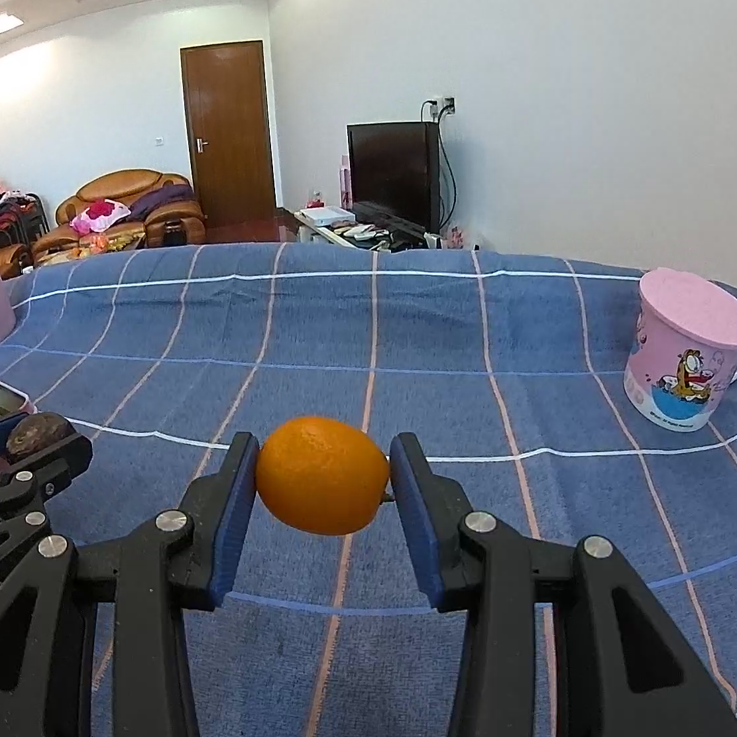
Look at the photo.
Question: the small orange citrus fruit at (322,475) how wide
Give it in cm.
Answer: 3.6

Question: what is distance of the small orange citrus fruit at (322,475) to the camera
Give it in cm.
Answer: 10.3

